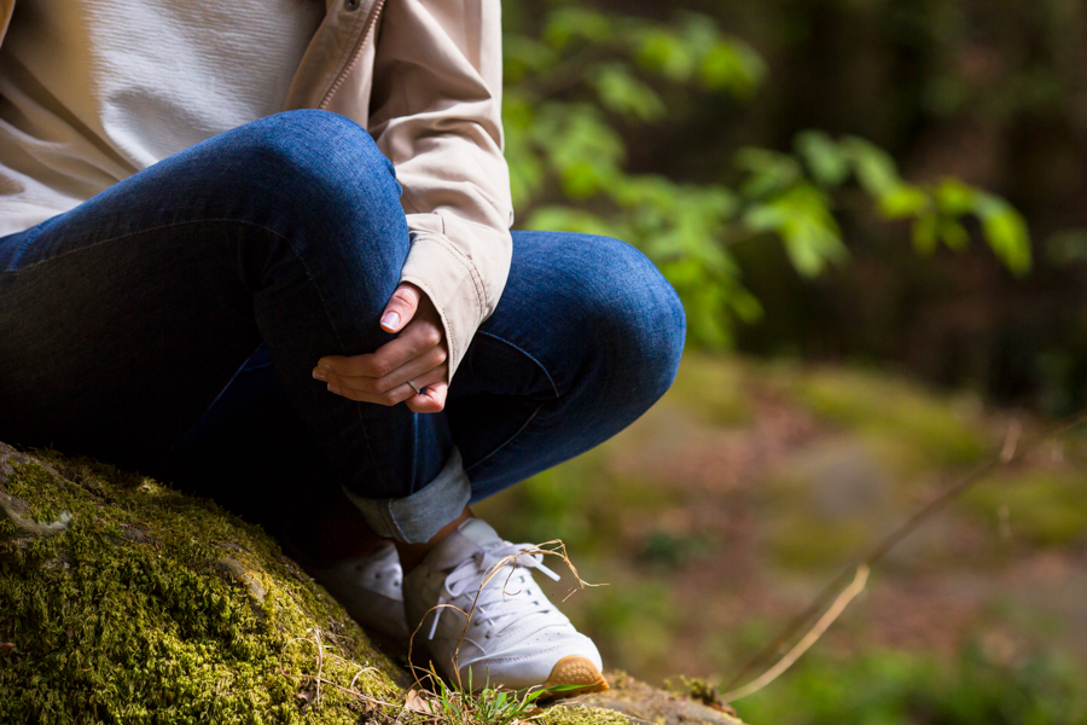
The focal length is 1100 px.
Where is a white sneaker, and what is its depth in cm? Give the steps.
Pixel: (498, 618)
Endpoints: (423, 560), (597, 690)
Apparent size = √((597 − 423)² + (690 − 560)²) = 217 px
Real size ≈ 17.9 cm
Distance from the camera = focal length × real size / apparent size = 1100 × 17.9 / 217 = 90.7 cm
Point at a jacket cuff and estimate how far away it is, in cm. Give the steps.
Pixel: (455, 279)
Endpoints: (432, 214), (466, 352)
Apparent size = √((466 − 432)² + (352 − 214)²) = 142 px
Real size ≈ 10.5 cm
Distance from the camera = focal length × real size / apparent size = 1100 × 10.5 / 142 = 81.3 cm
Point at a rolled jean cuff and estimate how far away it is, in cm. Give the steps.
Pixel: (419, 506)
Endpoints: (370, 527), (470, 485)
Apparent size = √((470 − 370)² + (527 − 485)²) = 108 px
Real size ≈ 9.0 cm
Distance from the camera = focal length × real size / apparent size = 1100 × 9.0 / 108 = 91.7 cm
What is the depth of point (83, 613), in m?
0.761
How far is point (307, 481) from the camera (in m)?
0.988
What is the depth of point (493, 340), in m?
0.902
